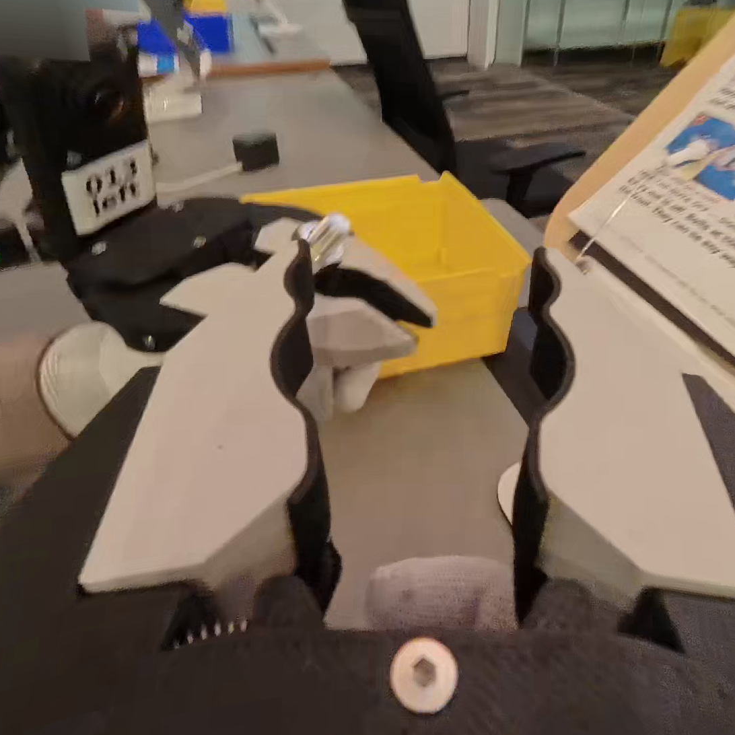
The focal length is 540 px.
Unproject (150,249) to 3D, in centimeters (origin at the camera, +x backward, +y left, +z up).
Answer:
(-22.5, 8.6, 5.1)

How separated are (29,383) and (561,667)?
0.312 m

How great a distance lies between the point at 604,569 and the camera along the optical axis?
2.61 inches

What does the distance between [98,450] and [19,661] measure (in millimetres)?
27

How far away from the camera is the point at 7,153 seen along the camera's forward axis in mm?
1800

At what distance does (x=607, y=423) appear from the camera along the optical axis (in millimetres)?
79

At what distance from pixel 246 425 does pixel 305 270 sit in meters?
0.053

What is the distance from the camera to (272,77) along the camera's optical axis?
1.642 meters

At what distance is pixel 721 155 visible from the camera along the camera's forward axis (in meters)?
0.251

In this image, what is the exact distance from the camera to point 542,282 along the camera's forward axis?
0.392 ft

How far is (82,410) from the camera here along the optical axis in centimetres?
28.4

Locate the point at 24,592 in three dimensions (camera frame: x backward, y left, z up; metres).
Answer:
(-0.067, 0.037, -0.024)

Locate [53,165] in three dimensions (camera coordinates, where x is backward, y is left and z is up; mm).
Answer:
(-205, 114, 77)

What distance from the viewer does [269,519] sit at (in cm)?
7.2

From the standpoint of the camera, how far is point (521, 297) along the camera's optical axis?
22.37 inches
